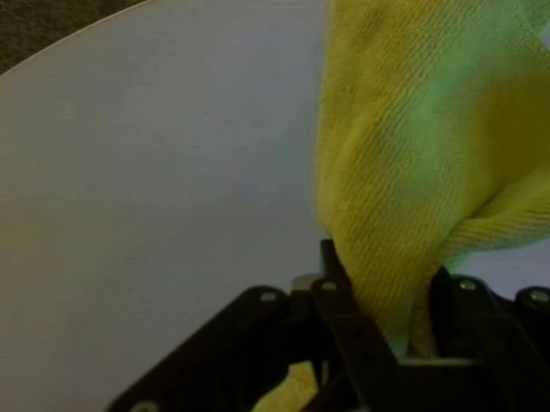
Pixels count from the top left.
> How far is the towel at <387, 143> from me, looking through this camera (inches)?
5.4
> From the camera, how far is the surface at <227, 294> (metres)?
0.323
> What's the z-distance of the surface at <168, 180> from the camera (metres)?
0.318
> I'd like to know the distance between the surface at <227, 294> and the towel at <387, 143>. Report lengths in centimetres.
21.8
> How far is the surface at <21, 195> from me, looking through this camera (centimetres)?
34.6
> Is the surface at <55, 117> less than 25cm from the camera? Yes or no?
no
